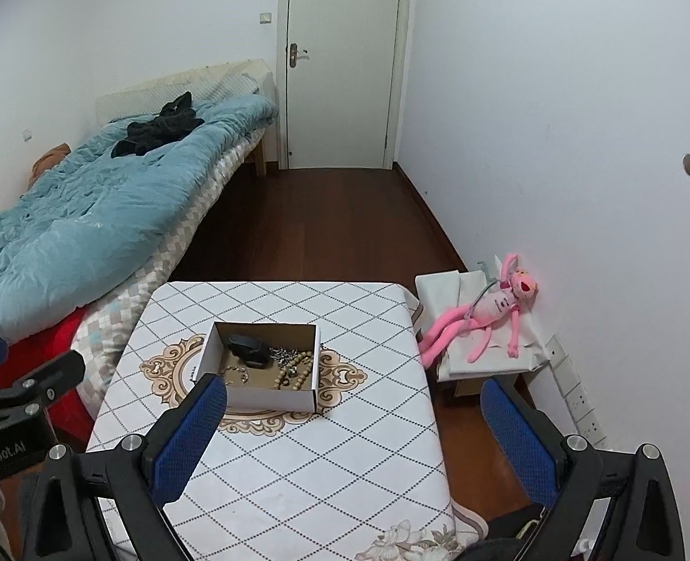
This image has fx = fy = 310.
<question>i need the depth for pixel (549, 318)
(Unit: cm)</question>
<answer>Roughly 76.1 cm.</answer>
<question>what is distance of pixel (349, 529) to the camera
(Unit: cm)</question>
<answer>Roughly 29.9 cm.</answer>
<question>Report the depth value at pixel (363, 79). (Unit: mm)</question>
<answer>Roughly 1945 mm.</answer>
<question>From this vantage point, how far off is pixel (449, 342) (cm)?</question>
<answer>Roughly 85.7 cm.</answer>
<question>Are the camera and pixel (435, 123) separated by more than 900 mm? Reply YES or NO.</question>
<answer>YES.</answer>
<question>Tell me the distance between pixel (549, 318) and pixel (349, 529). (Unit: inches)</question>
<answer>Roughly 30.9 in.</answer>
